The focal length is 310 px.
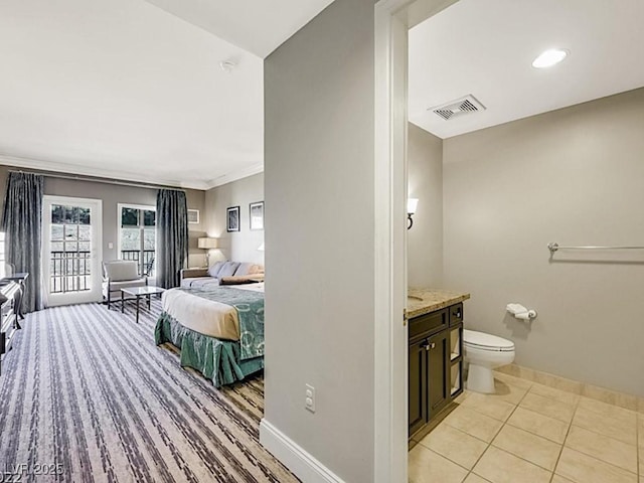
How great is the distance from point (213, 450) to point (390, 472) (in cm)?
112

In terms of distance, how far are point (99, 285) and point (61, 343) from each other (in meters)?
2.87

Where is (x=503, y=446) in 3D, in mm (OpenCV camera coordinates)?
(1103, 1243, 1878)

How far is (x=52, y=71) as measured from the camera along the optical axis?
2.51m

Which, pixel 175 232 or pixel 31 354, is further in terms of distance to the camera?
pixel 175 232

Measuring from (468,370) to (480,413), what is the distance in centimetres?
44

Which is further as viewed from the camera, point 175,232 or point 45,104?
point 175,232

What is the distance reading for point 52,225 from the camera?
18.7 feet

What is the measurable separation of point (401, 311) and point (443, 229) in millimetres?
2261

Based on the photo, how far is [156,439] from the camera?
1.92 metres

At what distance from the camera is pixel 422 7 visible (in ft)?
4.03

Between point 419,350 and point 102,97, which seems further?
point 102,97

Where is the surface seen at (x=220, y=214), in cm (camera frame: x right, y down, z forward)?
(-231, -61, 706)

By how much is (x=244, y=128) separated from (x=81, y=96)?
1.60m

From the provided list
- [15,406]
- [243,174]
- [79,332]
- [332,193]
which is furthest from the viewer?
[243,174]

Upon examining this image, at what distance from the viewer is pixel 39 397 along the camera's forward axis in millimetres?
2395

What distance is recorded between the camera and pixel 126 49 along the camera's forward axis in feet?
7.25

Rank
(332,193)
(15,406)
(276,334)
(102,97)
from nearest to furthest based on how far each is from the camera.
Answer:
(332,193) < (276,334) < (15,406) < (102,97)

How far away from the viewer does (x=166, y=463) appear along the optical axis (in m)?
1.71

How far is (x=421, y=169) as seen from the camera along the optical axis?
3.01 meters

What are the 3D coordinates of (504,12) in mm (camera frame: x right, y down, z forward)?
(951, -1192, 1610)

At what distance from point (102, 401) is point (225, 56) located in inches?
109

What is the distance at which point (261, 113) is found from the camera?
3.38 meters
